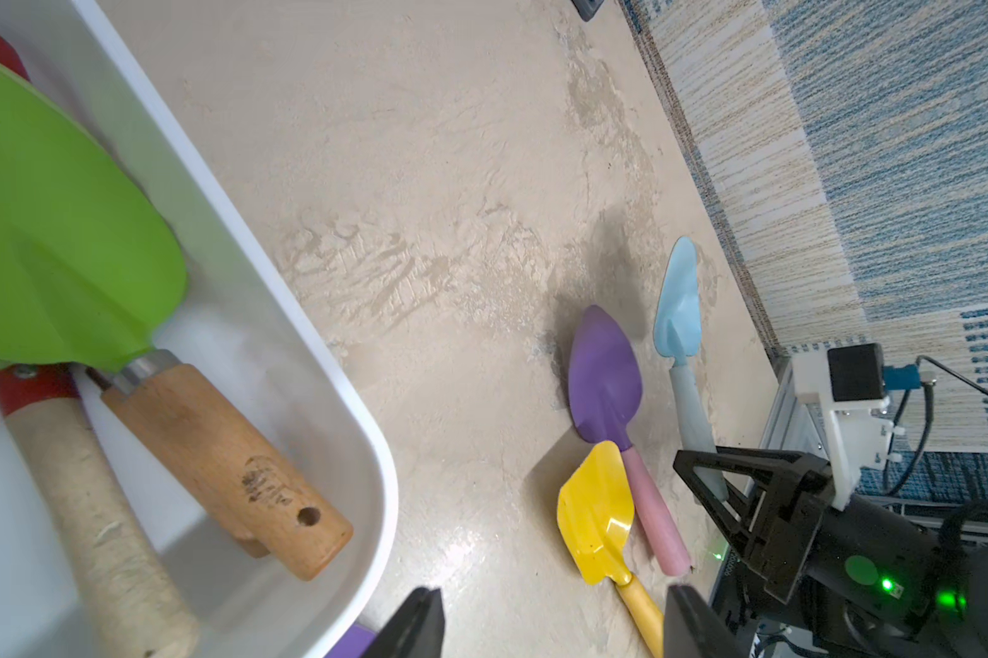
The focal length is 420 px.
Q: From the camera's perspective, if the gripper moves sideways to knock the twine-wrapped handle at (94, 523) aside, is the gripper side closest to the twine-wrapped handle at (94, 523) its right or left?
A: left
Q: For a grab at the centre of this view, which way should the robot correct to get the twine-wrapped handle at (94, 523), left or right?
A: left
